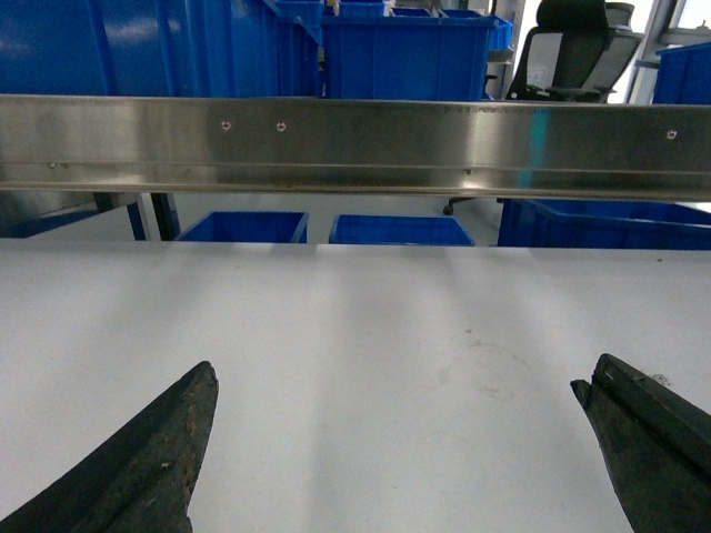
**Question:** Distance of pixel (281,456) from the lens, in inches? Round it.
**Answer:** Roughly 12 in.

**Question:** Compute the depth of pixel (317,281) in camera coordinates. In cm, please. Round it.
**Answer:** Maybe 50 cm.

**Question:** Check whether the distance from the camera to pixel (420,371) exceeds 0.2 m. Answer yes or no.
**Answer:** yes

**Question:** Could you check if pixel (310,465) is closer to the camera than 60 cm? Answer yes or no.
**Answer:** yes

